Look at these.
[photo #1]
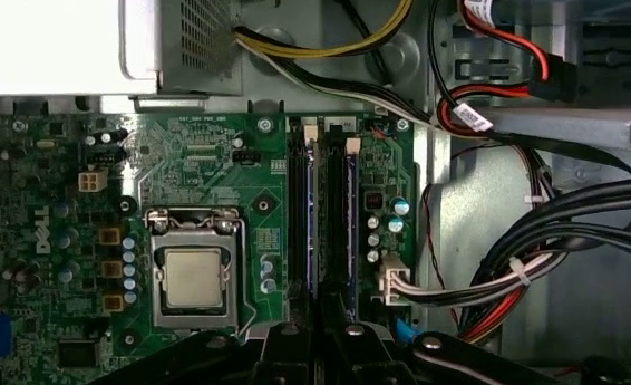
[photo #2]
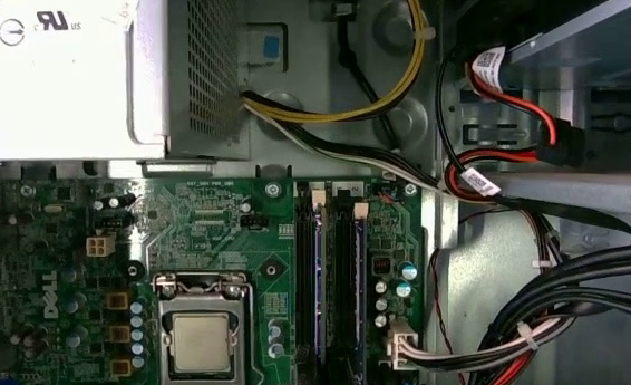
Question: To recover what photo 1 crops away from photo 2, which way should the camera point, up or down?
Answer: Up.

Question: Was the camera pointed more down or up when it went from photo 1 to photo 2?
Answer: Up.

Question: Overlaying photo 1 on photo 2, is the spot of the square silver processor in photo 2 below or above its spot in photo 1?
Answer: Below.

